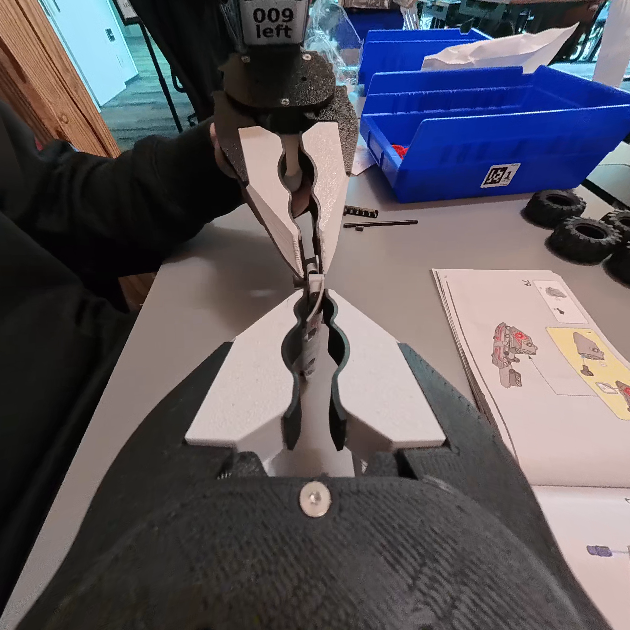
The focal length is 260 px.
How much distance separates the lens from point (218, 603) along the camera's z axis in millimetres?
38

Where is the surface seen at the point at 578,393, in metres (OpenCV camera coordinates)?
(0.189, 0.057, 0.190)

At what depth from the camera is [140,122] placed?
110.55 inches

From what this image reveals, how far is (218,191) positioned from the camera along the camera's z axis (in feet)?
0.883

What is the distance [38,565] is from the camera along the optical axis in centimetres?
14.6

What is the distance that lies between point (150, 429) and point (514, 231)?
0.409 m

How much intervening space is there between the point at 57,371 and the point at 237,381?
0.706 feet

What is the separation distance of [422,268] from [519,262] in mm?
107

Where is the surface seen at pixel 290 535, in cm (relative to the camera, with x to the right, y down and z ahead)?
(-0.4, 3.8, 4.5)

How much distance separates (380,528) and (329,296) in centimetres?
9.0

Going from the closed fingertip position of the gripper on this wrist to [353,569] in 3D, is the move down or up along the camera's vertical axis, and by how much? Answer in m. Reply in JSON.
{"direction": "down", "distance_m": 0.054}

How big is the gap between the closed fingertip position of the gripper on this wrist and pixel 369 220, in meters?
0.237

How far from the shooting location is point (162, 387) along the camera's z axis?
21.0 cm

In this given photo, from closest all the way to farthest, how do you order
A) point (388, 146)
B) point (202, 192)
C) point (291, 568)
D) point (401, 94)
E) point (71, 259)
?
point (291, 568) → point (202, 192) → point (71, 259) → point (388, 146) → point (401, 94)

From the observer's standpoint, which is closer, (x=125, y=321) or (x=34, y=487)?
(x=34, y=487)

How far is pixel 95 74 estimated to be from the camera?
309.5 centimetres

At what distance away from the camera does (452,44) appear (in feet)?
2.017

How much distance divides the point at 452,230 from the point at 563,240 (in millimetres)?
111

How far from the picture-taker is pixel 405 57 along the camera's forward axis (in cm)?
62.5

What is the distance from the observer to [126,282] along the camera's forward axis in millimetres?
799

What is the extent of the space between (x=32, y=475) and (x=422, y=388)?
255mm

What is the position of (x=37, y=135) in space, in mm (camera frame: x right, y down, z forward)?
(-569, -368, 543)

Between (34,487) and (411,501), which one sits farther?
(34,487)

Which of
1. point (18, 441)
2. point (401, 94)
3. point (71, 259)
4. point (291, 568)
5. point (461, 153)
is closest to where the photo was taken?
point (291, 568)

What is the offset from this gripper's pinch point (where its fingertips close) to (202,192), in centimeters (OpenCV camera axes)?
(-11.5, -11.0, 11.6)

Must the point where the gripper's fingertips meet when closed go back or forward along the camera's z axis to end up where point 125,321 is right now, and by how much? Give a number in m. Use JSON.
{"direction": "forward", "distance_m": 0.132}

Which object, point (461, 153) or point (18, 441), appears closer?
point (18, 441)
